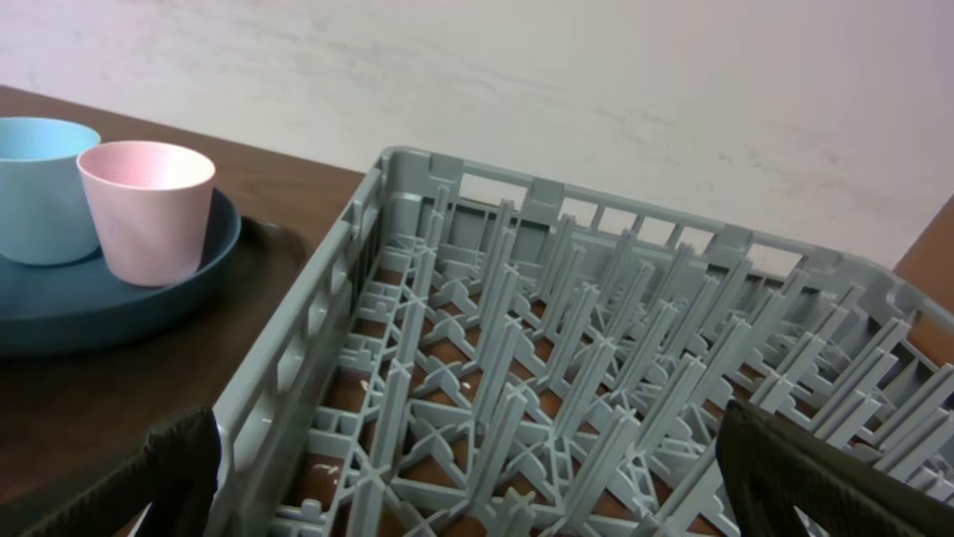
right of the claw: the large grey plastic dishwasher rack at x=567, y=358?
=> Yes.
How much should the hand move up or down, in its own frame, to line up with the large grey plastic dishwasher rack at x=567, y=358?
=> For the arm to point straight at the large grey plastic dishwasher rack at x=567, y=358, its up/down shift in the gripper's own frame is 12.9 cm down.
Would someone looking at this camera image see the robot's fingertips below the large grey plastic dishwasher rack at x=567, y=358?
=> Yes.
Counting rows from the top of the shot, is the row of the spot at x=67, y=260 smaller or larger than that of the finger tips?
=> The row number is smaller for the spot at x=67, y=260.
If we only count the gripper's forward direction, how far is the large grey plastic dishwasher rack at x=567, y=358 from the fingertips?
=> Measured along the approach axis, the fingertips are short of the large grey plastic dishwasher rack at x=567, y=358 by 21.1 cm.
